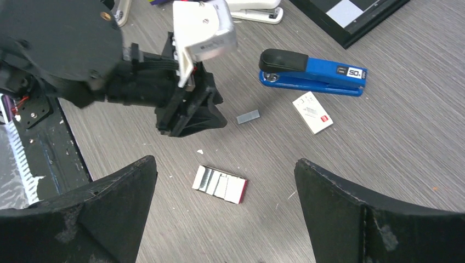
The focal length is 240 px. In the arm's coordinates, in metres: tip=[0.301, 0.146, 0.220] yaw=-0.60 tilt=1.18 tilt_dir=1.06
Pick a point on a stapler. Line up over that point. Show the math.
Stapler: pixel (293, 71)
Spot straight below the gripper: (257, 187)
Error right in the image ≈ 0.060 m
Error up in the image ≈ 0.149 m
Image right, in the arm's axes = (cos(yaw), sin(yaw)) = (cos(-0.60), sin(-0.60)) = (0.825, -0.565)
Image up, in the arm's axes = (-sin(yaw), cos(yaw)) = (0.565, 0.825)
Move = error right × image right + error up × image up = 0.060 × (0.825, -0.565) + 0.149 × (0.565, 0.825) = (0.134, 0.089) m
New position = tip + move = (0.301, 0.146) + (0.134, 0.089) = (0.435, 0.235) m
Distance to move = √(0.134² + 0.089²) = 0.161 m
Already lined up (within 0.02 m)? 0.161 ≥ 0.02, so no
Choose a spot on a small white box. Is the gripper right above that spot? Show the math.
Small white box: pixel (317, 119)
Spot straight below the gripper: (257, 187)
Error right in the image ≈ 0.089 m
Error up in the image ≈ 0.090 m
Image right, in the arm's axes = (cos(yaw), sin(yaw)) = (cos(-0.60), sin(-0.60)) = (0.825, -0.565)
Image up, in the arm's axes = (-sin(yaw), cos(yaw)) = (0.565, 0.825)
Move = error right × image right + error up × image up = 0.089 × (0.825, -0.565) + 0.090 × (0.565, 0.825) = (0.124, 0.024) m
New position = tip + move = (0.301, 0.146) + (0.124, 0.024) = (0.425, 0.170) m
Distance to move = √(0.124² + 0.024²) = 0.126 m
Lined up (within 0.02 m)? 0.126 ≥ 0.02, so no
